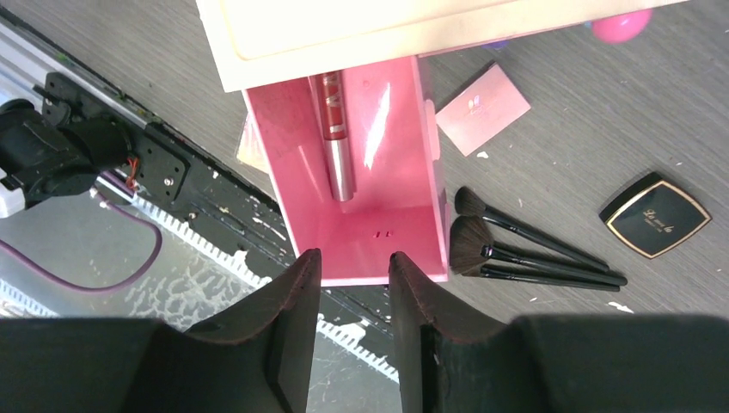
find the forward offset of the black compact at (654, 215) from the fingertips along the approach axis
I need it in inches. 5.2 in.
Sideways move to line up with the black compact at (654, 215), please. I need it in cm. Right: 27.7 cm.
